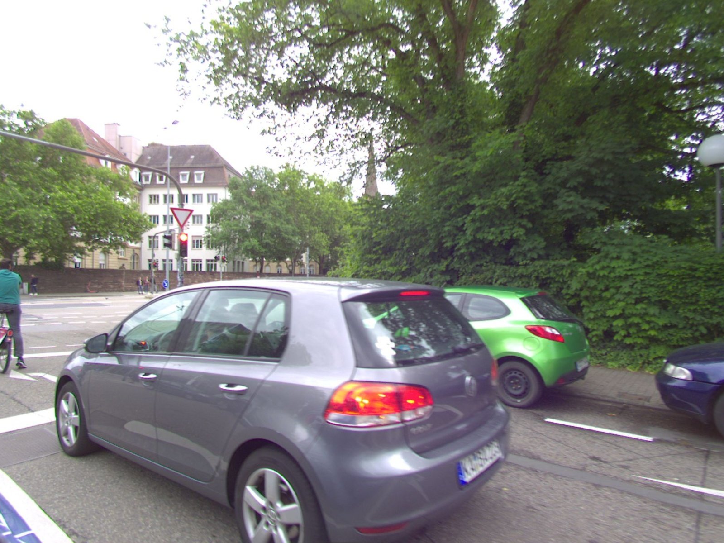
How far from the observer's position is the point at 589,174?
9127 mm

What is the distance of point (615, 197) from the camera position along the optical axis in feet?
30.1

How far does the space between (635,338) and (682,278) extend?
1319 mm

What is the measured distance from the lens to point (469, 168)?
9.49m

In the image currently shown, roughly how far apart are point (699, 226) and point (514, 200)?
460 cm

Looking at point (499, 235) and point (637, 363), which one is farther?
point (499, 235)

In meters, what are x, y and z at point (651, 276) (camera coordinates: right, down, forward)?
(4.83, 0.08, 7.73)

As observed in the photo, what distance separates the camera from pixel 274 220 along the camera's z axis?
61.9m

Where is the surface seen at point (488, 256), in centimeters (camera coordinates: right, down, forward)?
(270, -31, 983)

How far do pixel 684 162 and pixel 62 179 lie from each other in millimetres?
46188

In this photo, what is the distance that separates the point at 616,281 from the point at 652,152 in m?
4.88

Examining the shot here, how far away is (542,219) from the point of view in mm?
9563

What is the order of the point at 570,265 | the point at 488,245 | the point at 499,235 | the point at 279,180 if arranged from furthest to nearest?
the point at 279,180
the point at 488,245
the point at 499,235
the point at 570,265

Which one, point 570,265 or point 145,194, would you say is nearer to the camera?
point 570,265

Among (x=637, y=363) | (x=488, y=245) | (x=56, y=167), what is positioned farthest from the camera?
(x=56, y=167)

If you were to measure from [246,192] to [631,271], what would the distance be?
58.4 m

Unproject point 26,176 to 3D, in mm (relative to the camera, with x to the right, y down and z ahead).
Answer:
(-28724, -7891, 37507)

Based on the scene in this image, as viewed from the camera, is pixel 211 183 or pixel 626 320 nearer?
pixel 626 320

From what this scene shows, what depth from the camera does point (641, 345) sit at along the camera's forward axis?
26.1ft

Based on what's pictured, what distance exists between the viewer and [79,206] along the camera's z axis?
38.8m

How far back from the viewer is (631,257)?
790 cm

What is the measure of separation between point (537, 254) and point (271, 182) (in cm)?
5619

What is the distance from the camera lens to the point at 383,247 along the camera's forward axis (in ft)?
46.3
